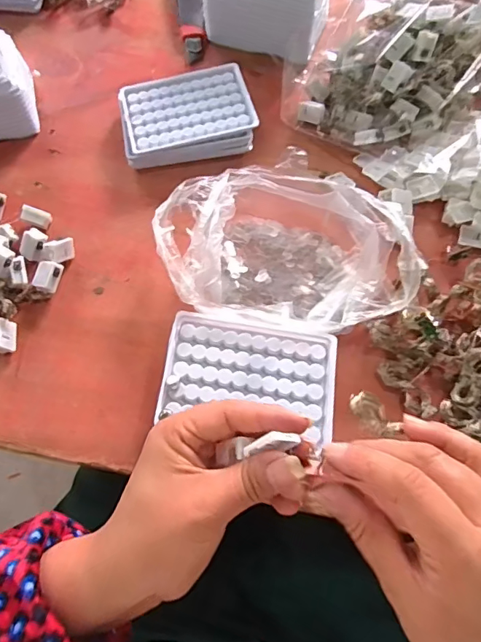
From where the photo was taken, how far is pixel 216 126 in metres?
0.478

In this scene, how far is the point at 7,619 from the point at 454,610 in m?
0.212

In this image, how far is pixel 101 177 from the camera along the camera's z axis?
483 millimetres

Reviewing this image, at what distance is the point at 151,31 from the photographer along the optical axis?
0.568 meters

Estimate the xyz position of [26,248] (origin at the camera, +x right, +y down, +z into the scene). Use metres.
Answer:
(-0.198, -0.067, 0.427)

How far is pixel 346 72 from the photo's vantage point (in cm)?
49.5

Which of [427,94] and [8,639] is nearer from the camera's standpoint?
[8,639]

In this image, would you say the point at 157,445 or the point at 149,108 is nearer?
the point at 157,445

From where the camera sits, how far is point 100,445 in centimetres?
38.2

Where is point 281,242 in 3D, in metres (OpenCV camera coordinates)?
(0.038, -0.076, 0.461)

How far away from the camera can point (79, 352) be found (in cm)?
41.0

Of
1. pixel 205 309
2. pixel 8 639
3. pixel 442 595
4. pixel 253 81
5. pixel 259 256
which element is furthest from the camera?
pixel 253 81

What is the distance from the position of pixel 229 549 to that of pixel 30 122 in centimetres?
48.1

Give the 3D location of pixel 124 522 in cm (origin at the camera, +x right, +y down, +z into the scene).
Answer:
(-6.2, 10.6, 26.0)

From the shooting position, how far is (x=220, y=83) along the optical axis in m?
0.499

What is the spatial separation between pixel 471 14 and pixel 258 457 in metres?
0.476

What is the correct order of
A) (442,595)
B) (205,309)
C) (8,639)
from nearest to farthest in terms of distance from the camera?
(442,595), (8,639), (205,309)

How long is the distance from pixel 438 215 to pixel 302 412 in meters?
0.253

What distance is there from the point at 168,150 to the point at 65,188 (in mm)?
113

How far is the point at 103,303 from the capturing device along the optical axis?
429mm

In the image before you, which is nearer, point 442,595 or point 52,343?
point 442,595

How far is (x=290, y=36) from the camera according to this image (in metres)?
0.507

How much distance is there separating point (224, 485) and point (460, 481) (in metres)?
0.112
